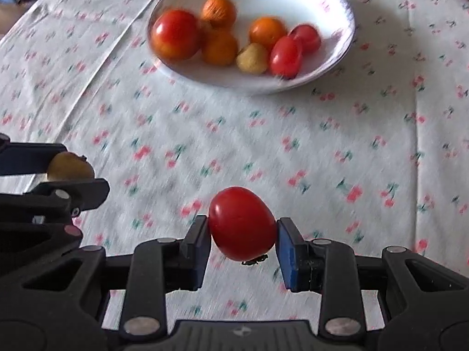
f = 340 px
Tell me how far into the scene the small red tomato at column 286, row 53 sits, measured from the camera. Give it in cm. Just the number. 26.0
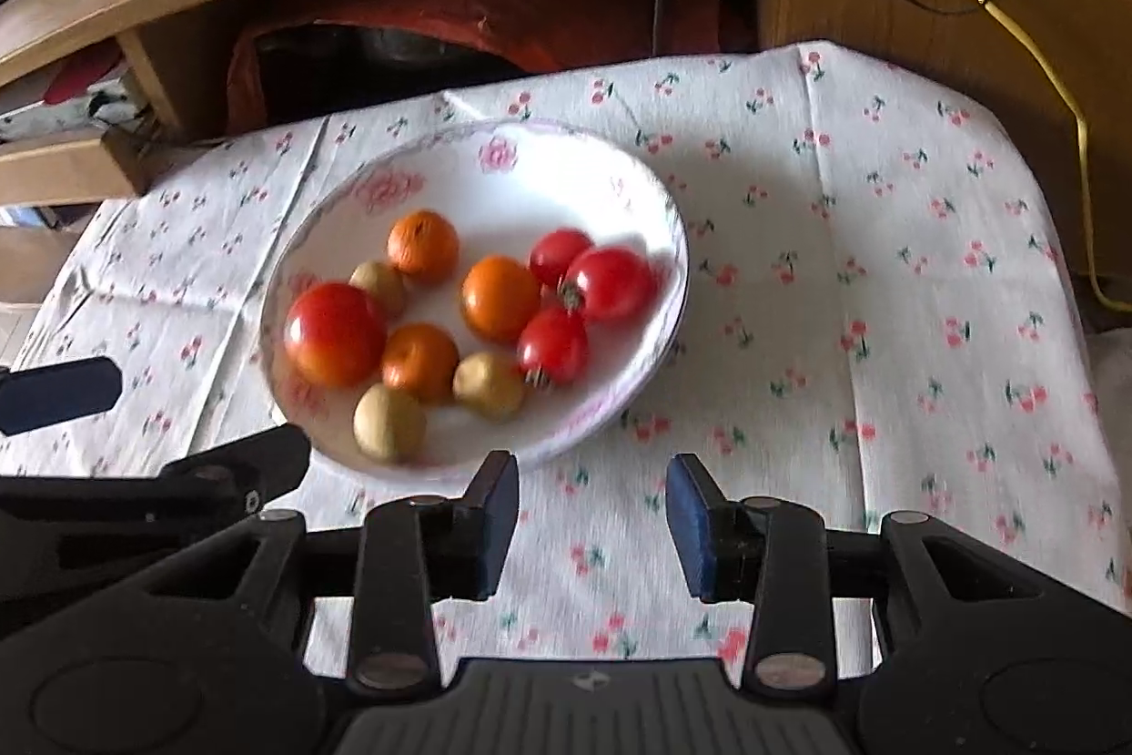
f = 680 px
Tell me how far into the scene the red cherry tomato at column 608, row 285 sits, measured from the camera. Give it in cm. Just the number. 25.4
